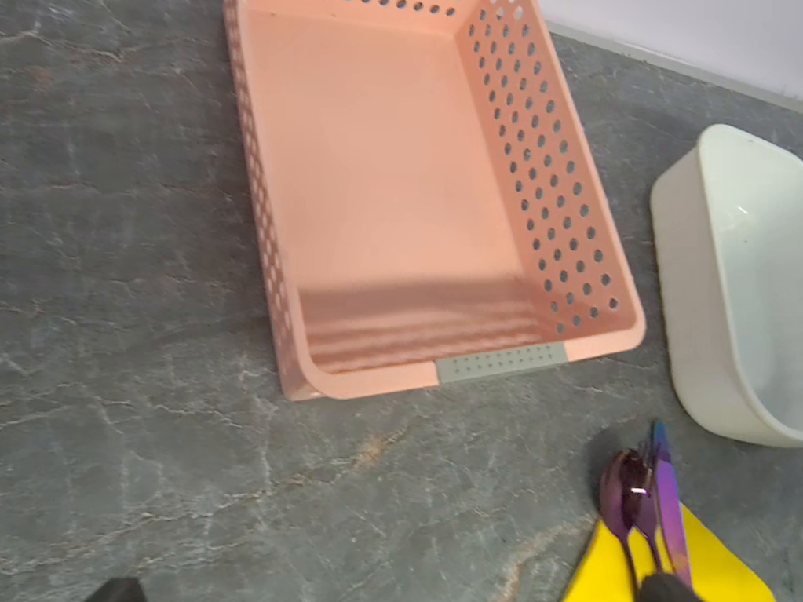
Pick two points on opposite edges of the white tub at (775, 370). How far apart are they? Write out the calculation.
Physical span ≈ 24.1 cm
Edges: (712, 126), (795, 445)
Span in the image = √((795 - 712)² + (445 - 126)²) = 330 px
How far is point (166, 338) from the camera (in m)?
0.292
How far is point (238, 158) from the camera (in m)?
0.342
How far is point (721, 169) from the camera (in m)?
0.473
